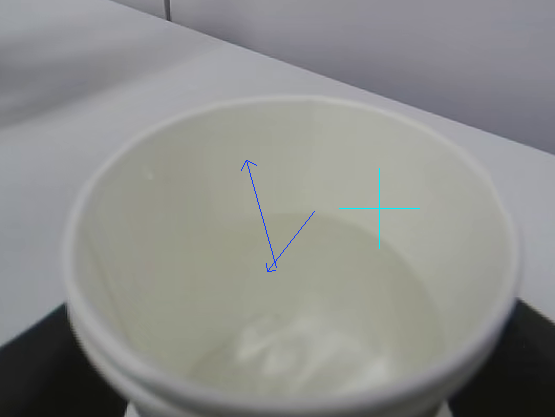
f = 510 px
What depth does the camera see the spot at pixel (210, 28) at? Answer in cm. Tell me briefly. Around 40.6cm.
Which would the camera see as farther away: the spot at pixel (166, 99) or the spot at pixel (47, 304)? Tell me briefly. I think the spot at pixel (166, 99).
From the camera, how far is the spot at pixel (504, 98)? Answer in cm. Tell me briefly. It's roughly 28.7cm from the lens.
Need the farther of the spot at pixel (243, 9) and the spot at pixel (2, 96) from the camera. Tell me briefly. Probably the spot at pixel (243, 9).
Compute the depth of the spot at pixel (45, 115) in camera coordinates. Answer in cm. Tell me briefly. It's 29.7cm away.
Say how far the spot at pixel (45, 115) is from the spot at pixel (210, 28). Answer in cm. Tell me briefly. It's about 16.2cm.
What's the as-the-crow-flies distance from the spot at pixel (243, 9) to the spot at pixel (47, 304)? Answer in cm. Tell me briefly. Straight line: 26.4cm.
